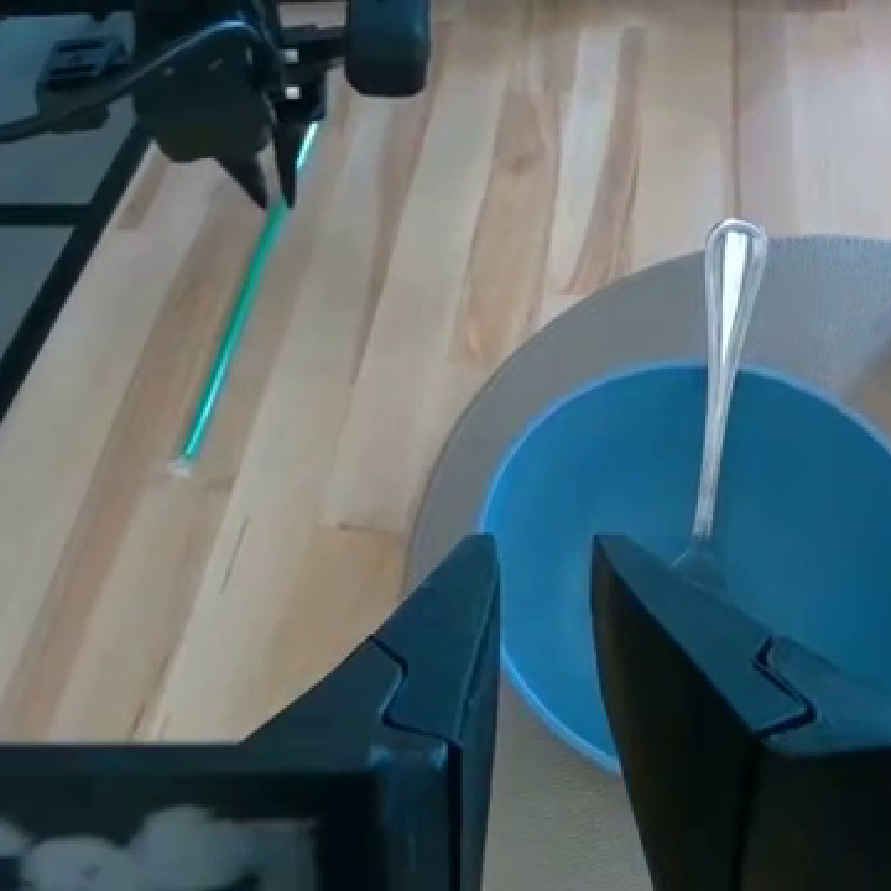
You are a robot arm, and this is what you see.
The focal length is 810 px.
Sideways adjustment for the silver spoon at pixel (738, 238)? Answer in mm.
82 mm to the right
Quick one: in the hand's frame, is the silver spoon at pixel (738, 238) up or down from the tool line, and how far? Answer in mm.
23 mm up
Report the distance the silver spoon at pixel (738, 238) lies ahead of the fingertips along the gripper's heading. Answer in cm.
About 20.2 cm
